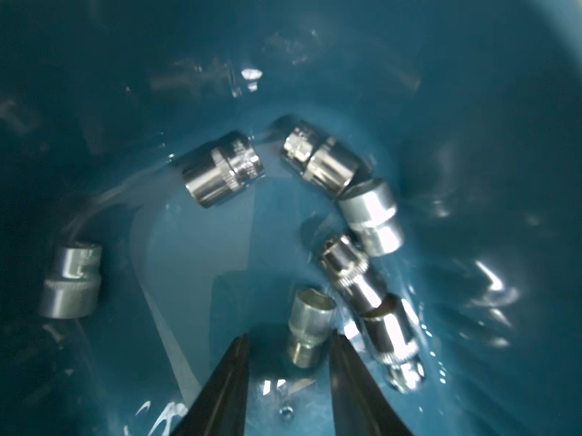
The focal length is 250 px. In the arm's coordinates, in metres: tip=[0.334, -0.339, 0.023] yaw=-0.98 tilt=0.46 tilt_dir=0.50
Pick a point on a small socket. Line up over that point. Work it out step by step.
Small socket: at (310, 325)
Where the gripper would land: (290, 350)
Offset right in the image ≈ 0.007 m
Offset up in the image ≈ 0.012 m
Image right, in the arm's axes = (cos(yaw), sin(yaw)) = (cos(-0.98), sin(-0.98)) = (0.557, -0.830)
Image up, in the arm's axes = (-sin(yaw), cos(yaw)) = (0.830, 0.557)
Move = offset right × image right + offset up × image up = 0.007 × (0.557, -0.830) + 0.012 × (0.830, 0.557) = (0.014, 0.001) m
Goal = tip + move = (0.334, -0.339) + (0.014, 0.001) = (0.348, -0.338) m
Distance to move = √(0.014² + 0.001²) = 0.014 m
Already lined up (within 0.02 m)? 0.014 < 0.02, so yes
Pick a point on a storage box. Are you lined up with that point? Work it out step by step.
Storage box: at (512, 150)
Where the gripper would land: (290, 350)
Offset right in the image ≈ 0.044 m
Offset up in the image ≈ 0.062 m
Image right, in the arm's axes = (cos(yaw), sin(yaw)) = (cos(-0.98), sin(-0.98)) = (0.557, -0.830)
Image up, in the arm's axes = (-sin(yaw), cos(yaw)) = (0.830, 0.557)
Move = offset right × image right + offset up × image up = 0.044 × (0.557, -0.830) + 0.062 × (0.830, 0.557) = (0.076, -0.002) m
Goal = tip + move = (0.334, -0.339) + (0.076, -0.002) = (0.410, -0.341) m
Distance to move = √(0.076² + (-0.002)²) = 0.076 m
Lined up (within 0.02 m)? 0.076 ≥ 0.02, so no
